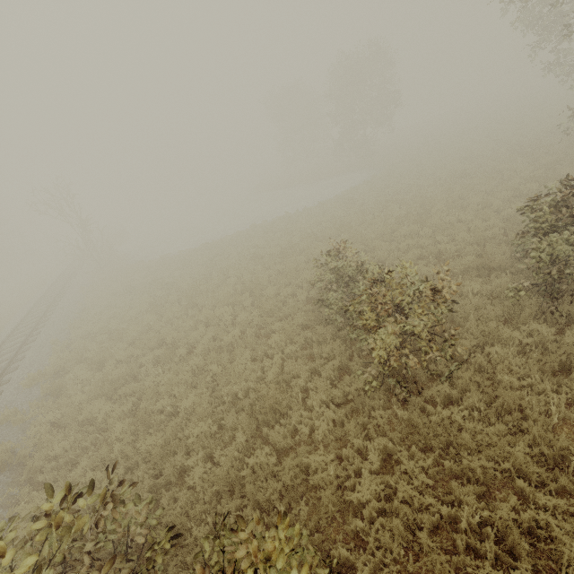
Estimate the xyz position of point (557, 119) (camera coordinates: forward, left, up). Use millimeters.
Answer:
(22453, -21155, 13086)

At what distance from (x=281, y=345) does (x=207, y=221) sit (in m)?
30.7

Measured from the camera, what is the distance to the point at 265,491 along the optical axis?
527 centimetres

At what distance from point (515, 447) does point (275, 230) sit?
17712mm

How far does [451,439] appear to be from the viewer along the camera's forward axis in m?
4.88

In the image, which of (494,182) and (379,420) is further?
(494,182)

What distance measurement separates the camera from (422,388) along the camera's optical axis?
514 cm

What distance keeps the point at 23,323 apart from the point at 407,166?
3083 cm

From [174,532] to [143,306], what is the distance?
11.8 meters

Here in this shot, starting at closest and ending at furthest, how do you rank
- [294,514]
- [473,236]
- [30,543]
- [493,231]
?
[30,543], [294,514], [493,231], [473,236]

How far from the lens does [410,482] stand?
427 cm

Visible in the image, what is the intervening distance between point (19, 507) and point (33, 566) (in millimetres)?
5153

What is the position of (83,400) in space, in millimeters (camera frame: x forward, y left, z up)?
(9305, 6586, -3678)

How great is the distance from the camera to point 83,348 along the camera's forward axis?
1281 centimetres

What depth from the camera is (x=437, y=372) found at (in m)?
6.42

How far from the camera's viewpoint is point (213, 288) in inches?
574

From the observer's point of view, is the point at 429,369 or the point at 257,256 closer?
the point at 429,369

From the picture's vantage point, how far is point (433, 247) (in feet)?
34.4

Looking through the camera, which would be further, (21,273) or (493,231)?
(21,273)

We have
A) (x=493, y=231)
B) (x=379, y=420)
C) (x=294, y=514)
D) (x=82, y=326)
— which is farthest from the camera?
(x=82, y=326)
